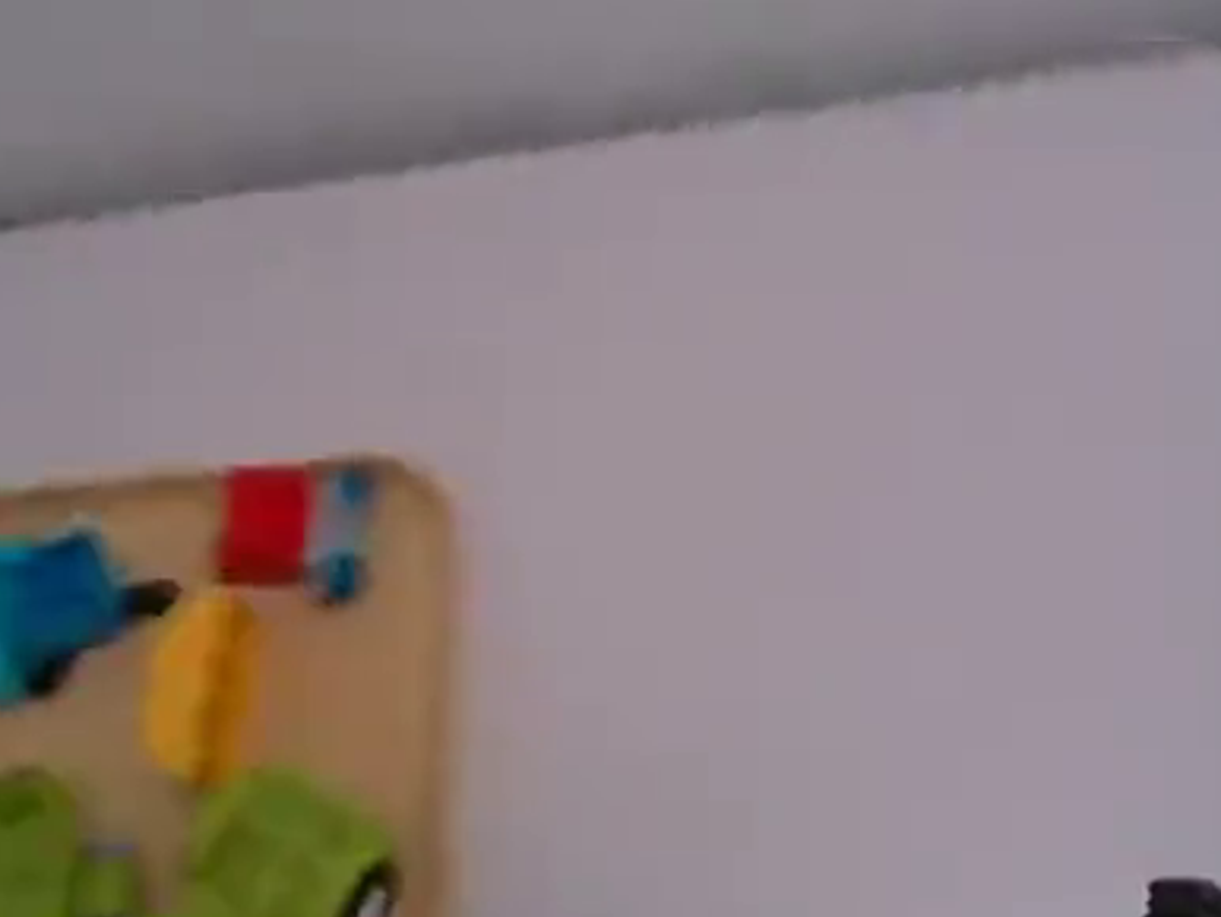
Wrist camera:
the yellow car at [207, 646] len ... 6 cm
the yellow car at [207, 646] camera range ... 39 cm
